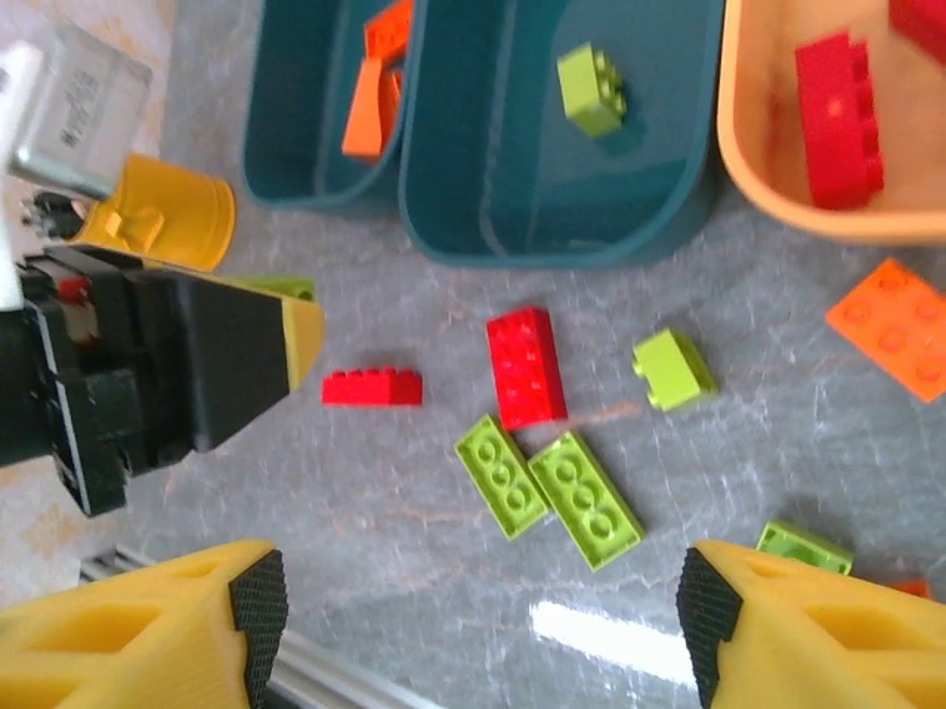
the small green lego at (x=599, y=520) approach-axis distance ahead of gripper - 6 in
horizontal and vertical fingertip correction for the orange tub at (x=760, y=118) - 5 in to the right, then 2 in up
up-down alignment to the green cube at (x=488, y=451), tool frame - 5 in down
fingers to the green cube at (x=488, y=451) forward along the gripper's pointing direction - 8 in
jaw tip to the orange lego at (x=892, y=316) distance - 8 in
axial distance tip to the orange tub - 8 in
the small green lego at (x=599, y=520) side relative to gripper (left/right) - Right
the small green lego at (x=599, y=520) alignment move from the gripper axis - 2 in to the right, then 5 in down
